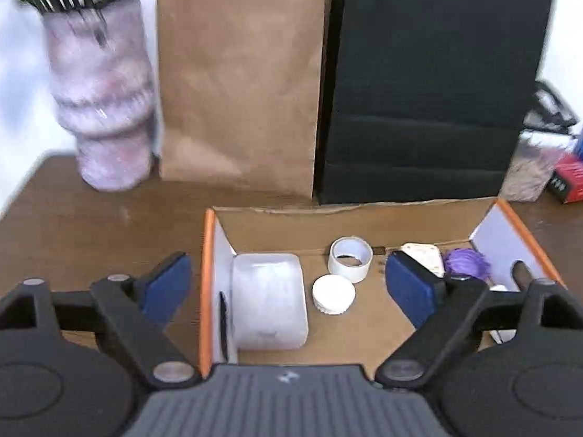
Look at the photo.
farther from camera (the cardboard box vs the table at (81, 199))	the table
breadth of the white cap	4 cm
straight-line distance the table to the white rounded container at (270, 299)	30 cm
farther of the brown bag and the white rounded container	the brown bag
